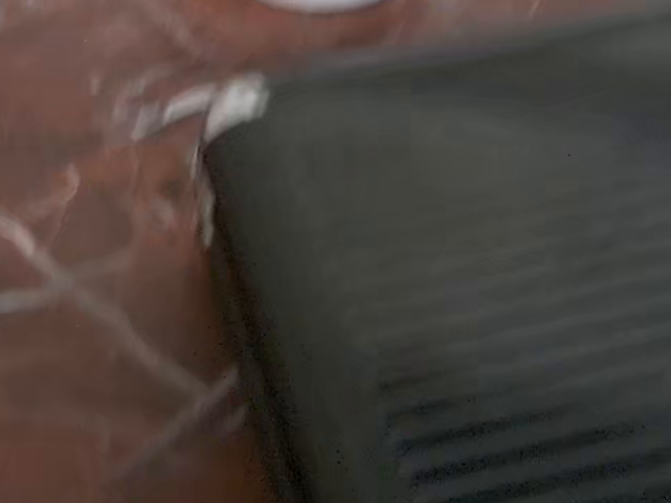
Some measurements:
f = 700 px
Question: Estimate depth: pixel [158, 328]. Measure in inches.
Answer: Close to 8.0 inches.

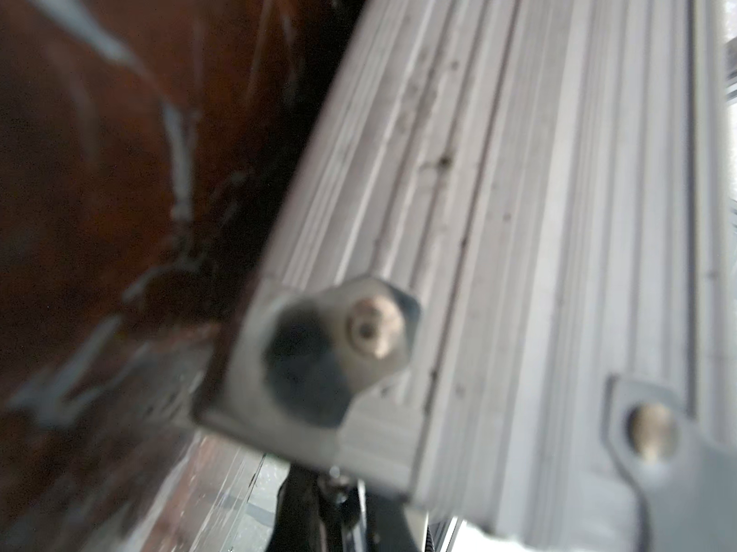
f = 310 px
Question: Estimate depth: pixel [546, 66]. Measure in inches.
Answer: Close to 2.2 inches.

